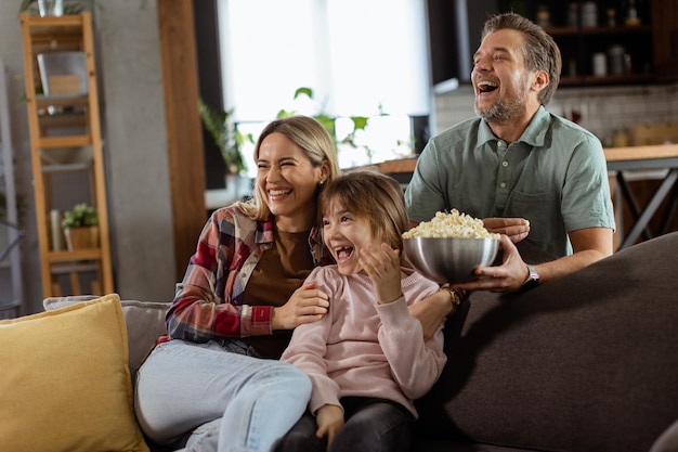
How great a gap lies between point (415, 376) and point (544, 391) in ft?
0.89

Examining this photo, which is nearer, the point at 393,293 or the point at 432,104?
the point at 393,293

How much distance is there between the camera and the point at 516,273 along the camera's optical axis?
1.88m

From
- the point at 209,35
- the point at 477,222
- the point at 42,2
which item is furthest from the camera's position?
the point at 209,35

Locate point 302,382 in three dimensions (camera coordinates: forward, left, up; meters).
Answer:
(1.74, 0.07, -0.32)

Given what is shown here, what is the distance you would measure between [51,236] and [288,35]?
288 centimetres

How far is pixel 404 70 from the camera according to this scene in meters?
7.11

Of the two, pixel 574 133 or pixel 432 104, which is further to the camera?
pixel 432 104

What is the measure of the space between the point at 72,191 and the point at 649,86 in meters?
4.80

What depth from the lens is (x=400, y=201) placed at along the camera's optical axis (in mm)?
2086

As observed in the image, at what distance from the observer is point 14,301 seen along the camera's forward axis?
5.20m

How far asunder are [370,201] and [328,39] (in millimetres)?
5199

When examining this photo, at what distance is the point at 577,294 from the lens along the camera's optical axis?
1.88 metres

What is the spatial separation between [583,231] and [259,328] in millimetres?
938

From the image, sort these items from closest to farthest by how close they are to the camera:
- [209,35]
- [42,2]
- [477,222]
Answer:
[477,222], [42,2], [209,35]

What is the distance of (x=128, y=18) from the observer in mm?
4988

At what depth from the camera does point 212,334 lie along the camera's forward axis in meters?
2.05

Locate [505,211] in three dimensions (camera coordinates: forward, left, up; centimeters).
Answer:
(252, -49, 4)

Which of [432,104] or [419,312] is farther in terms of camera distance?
[432,104]

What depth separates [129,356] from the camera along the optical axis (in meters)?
2.26

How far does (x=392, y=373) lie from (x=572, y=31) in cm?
578

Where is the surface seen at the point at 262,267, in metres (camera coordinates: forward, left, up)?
(2.17, 0.19, -0.10)

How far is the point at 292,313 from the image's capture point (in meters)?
1.97
